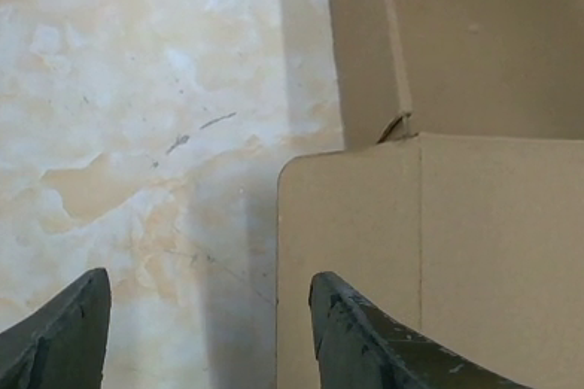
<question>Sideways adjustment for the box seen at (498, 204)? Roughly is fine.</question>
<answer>11 centimeters to the right</answer>
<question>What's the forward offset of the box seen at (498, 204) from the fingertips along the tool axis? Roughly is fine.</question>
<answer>7 centimeters</answer>
